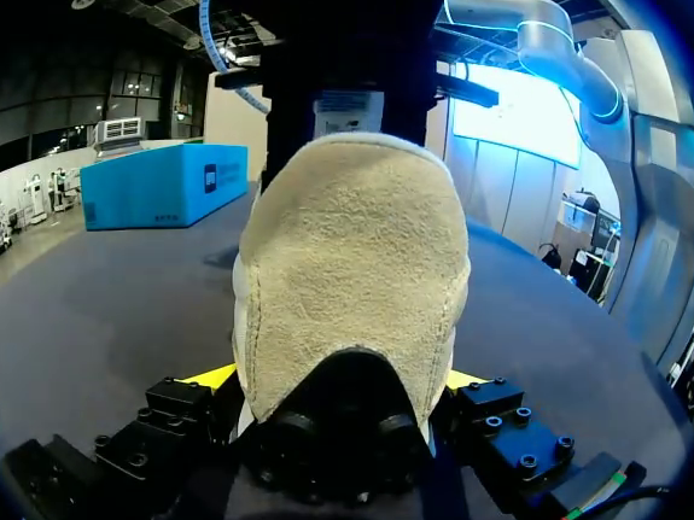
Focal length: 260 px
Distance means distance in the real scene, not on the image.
A straight line from the spot at (x=328, y=79) to the spot at (x=170, y=321) would be 189 mm long.
The scene depth at the spot at (x=216, y=139) is 2216 mm.
Relative to the camera, the spot at (x=126, y=280) sits at a depth of 195 mm.
The distance between the lens and the spot at (x=328, y=79) is 88 mm.
Between the spot at (x=186, y=186) and the spot at (x=342, y=309), the more distant from the lens is the spot at (x=186, y=186).
Of the spot at (x=170, y=321) and the spot at (x=206, y=252), the camera is closer to the spot at (x=170, y=321).
